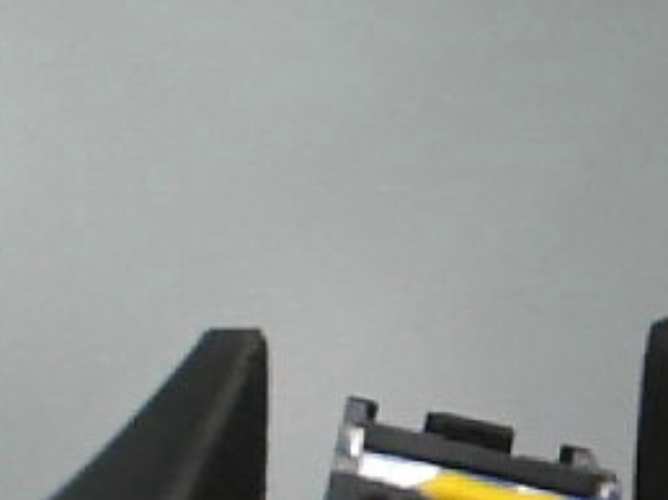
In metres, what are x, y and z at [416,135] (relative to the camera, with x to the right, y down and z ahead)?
(0.101, -0.141, 1.563)

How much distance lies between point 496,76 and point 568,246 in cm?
29.1

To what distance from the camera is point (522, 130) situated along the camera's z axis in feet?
5.056

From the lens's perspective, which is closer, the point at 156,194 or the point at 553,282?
the point at 553,282

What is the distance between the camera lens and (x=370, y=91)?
5.323ft

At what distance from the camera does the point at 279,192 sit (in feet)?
5.053

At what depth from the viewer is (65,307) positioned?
147.6cm

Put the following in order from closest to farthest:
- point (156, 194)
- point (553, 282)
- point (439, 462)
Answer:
point (439, 462) → point (553, 282) → point (156, 194)

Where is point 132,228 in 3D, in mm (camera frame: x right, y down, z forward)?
(-235, -28, 1539)

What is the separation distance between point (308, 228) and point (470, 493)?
1392 millimetres

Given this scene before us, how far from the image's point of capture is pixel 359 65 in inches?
65.21

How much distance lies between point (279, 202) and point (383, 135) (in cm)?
15.5

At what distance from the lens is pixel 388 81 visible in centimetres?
163.1

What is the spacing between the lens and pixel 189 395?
105 millimetres

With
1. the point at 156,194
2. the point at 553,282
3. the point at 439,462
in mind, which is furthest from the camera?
the point at 156,194

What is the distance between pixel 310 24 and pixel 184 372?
5.402ft

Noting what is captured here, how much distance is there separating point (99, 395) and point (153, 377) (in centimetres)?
5.7

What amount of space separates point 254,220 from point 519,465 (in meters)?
1.409

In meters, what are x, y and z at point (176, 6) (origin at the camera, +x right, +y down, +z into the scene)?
(-0.220, -0.341, 1.785)

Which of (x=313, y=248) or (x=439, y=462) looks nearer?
(x=439, y=462)

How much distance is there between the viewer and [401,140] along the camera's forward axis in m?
1.560

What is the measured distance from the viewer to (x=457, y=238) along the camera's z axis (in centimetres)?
145.4
